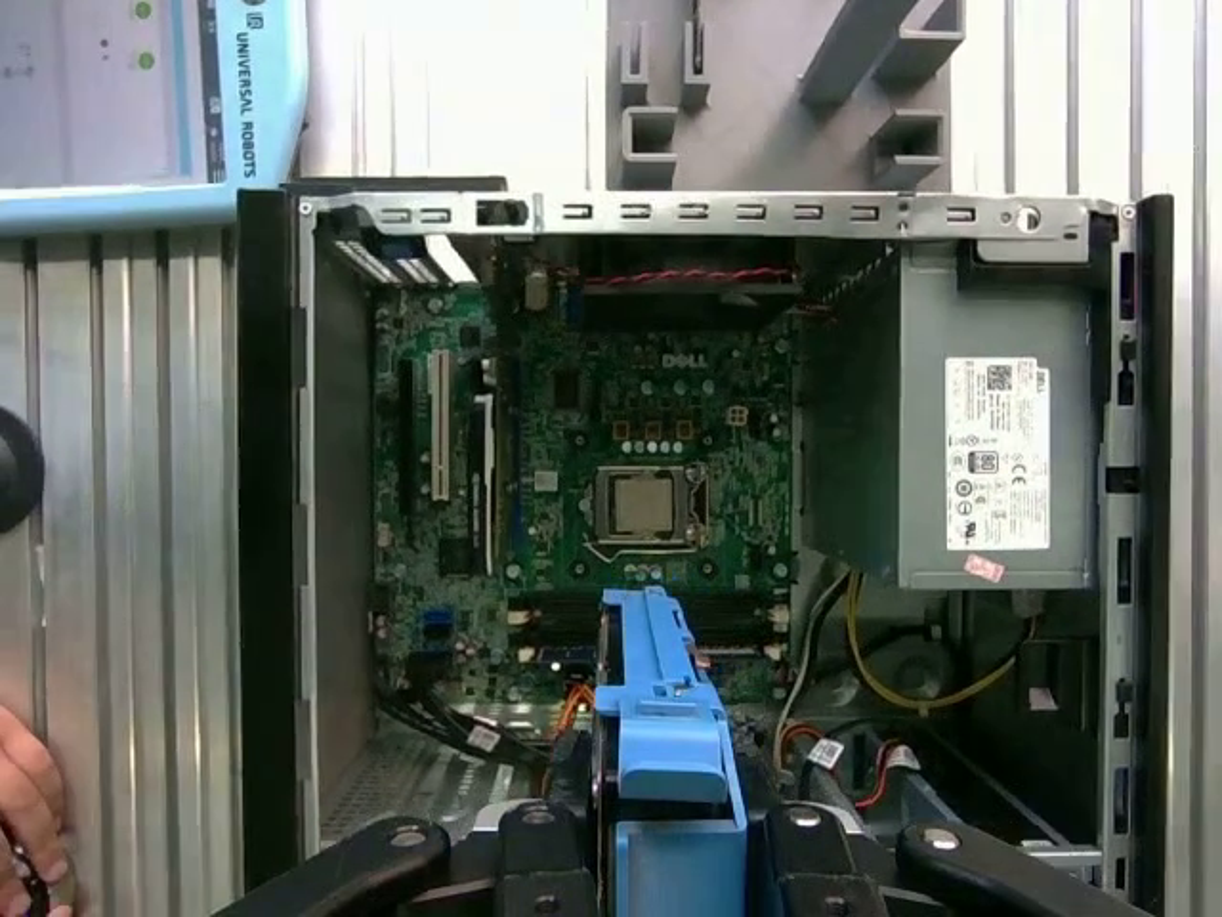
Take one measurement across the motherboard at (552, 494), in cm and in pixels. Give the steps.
True size ~ 24.1 cm
Edges: (375, 494), (790, 496)
Apparent size = sqrt((790 - 375)**2 + (496 - 494)**2) = 415 px
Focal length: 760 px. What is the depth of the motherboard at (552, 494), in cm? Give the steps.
Depth = focal length * true size / apparent size = 760 * 24.1 / 415 = 44.1 cm
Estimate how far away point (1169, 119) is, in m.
0.459
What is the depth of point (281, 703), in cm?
28.6
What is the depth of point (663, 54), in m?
0.446
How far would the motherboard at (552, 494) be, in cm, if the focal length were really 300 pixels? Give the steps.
Depth = focal length * true size / apparent size = 300 * 24.1 / 415 = 17.4 cm
